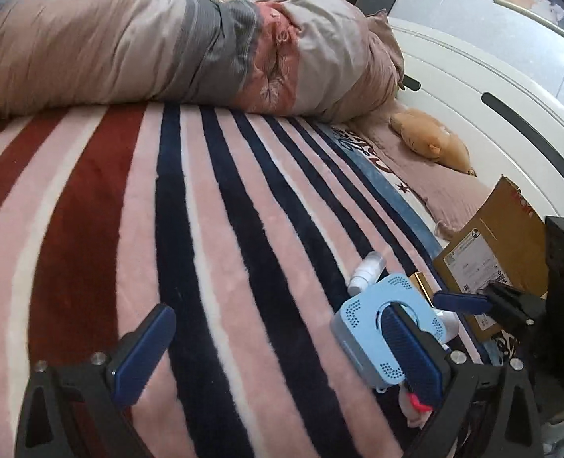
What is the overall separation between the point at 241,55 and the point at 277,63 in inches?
3.43

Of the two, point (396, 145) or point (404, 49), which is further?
point (404, 49)

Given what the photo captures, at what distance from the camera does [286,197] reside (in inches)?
11.59

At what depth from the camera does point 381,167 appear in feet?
1.70

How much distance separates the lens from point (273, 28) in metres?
0.35

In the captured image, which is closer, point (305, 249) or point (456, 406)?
point (456, 406)

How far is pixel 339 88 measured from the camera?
0.47 m

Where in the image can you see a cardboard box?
[498, 243]

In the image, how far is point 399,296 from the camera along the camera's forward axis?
18.2 centimetres

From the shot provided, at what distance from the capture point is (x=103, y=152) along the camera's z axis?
228mm

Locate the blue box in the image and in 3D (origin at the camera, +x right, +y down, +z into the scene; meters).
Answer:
(363,323), at (0.061, 0.069, 0.165)

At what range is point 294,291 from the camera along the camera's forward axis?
198 millimetres

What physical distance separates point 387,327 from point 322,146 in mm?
441

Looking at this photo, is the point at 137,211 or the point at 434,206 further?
the point at 434,206

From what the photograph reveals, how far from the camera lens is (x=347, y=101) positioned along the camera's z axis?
535 millimetres

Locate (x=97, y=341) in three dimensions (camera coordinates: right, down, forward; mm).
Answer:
(-114, 69, 107)

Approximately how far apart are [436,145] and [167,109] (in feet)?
1.88

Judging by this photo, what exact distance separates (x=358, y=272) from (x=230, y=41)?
41.8 centimetres

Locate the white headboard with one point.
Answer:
(498, 96)

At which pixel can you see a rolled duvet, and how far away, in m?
[159, 48], 0.267 m

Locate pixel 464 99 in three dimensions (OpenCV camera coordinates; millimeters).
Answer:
(707, -505, 650)

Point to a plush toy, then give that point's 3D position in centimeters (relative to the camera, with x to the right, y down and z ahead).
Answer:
(431, 140), at (34.5, -20.7, 46.2)
